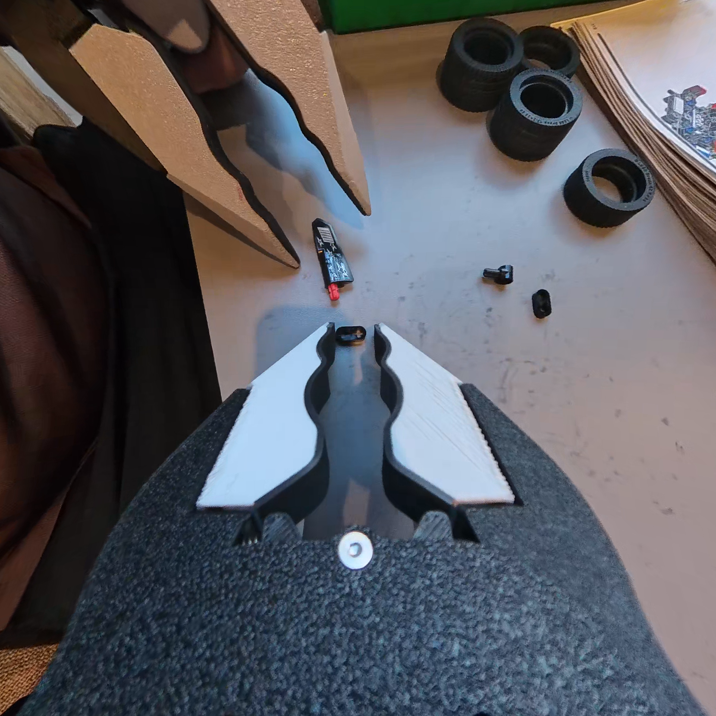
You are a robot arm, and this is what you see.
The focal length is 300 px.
- farther of the green bin seen at (x=387, y=15) and pixel (x=187, y=69): green bin seen at (x=387, y=15)
- pixel (x=54, y=712) range from camera (inches): 1.5
- lens-to-small black connector seen at (x=350, y=335) distance (inches): 5.9
- Distance (the open instruction booklet seen at (x=678, y=97), pixel (x=389, y=152)) (inches): 7.2
- the green bin seen at (x=387, y=15) → pixel (x=546, y=450) length (inches): 11.0
